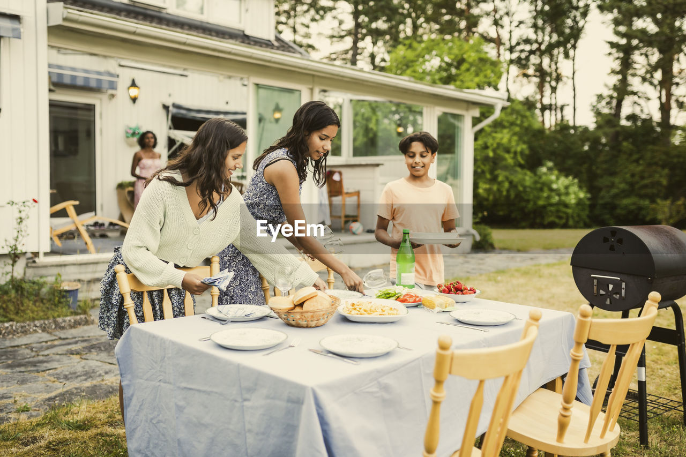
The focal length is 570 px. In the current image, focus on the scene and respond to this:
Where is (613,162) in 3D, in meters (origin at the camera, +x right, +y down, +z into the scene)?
(11.06, -2.72, 23.16)

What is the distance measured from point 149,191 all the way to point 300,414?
54.6 inches

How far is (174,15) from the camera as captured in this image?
31.7 feet

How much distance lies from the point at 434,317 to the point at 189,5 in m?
9.05

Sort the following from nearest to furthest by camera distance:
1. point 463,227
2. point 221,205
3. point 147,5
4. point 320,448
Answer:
point 320,448
point 221,205
point 147,5
point 463,227

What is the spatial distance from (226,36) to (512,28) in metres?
18.6

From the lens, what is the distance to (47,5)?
617 centimetres

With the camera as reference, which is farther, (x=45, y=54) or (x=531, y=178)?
(x=531, y=178)

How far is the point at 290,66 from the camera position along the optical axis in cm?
806

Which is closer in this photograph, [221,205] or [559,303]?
[221,205]

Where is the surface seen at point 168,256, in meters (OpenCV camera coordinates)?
(-0.84, 0.13, 2.73)

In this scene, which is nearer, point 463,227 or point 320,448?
point 320,448

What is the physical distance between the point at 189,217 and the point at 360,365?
1251mm

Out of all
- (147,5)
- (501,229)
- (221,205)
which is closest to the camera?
(221,205)

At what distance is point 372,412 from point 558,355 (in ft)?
4.30

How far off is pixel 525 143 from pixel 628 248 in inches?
854

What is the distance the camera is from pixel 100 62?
10.0 m

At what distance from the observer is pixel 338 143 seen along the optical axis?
11.7 metres

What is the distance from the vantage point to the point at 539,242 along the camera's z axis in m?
15.5

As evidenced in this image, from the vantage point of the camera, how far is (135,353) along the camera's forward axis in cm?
228

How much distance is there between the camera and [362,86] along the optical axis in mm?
9562

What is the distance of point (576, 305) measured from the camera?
699 centimetres

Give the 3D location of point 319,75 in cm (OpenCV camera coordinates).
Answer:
(-36, -238, 880)
